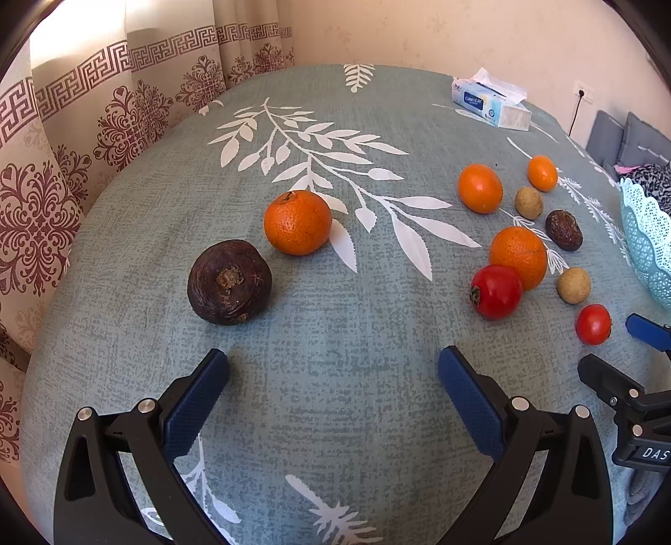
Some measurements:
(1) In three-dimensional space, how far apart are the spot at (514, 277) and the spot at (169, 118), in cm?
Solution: 59.0
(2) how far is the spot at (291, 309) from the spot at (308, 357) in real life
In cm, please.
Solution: 2.7
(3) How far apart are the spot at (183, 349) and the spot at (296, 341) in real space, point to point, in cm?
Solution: 5.9
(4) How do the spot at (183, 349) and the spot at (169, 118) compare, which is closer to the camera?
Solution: spot at (183, 349)
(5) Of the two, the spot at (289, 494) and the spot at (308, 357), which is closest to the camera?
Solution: spot at (289, 494)
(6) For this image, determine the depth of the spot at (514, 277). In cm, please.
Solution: 10.8
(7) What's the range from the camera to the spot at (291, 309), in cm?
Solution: 12.7
